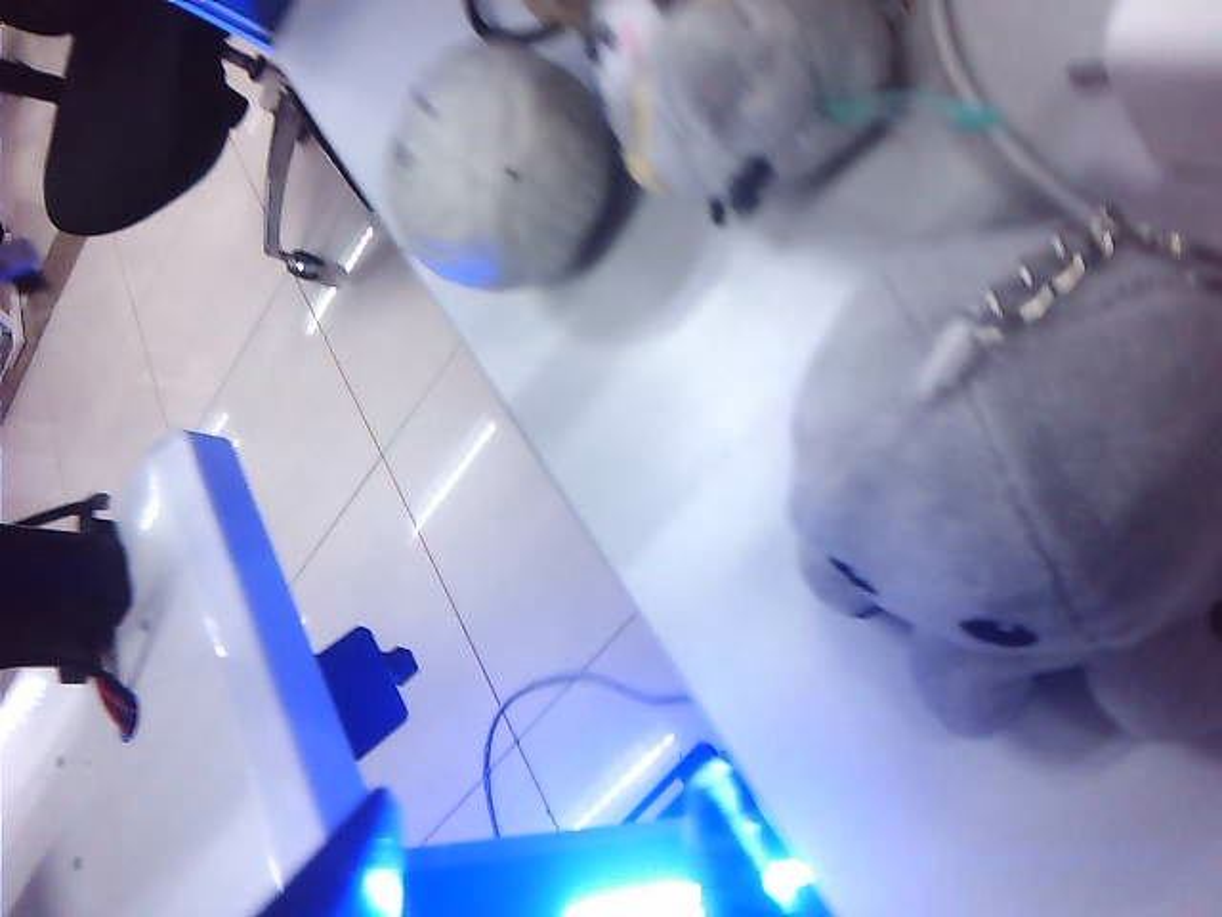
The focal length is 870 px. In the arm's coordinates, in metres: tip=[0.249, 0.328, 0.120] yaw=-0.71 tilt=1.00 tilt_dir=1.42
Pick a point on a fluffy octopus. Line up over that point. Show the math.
Fluffy octopus: at (1012, 518)
Spot straight below the gripper: (882, 752)
Offset right in the picture: about 0.041 m
Offset up in the picture: about 0.032 m
Picture right, in the arm's axes = (cos(yaw), sin(yaw)) = (cos(-0.71), sin(-0.71)) = (0.758, -0.652)
Picture up, in the arm's axes = (-sin(yaw), cos(yaw)) = (0.652, 0.758)
Move = offset right * picture right + offset up * picture up = 0.041 * (0.758, -0.652) + 0.032 * (0.652, 0.758) = (0.052, -0.002) m
Goal = tip + move = (0.249, 0.328) + (0.052, -0.002) = (0.301, 0.326) m
Length of the move = sqrt(0.052^2 + (-0.002)^2) = 0.052 m
Lined up before moving (within 0.02 m)? 0.052 >= 0.02, so no
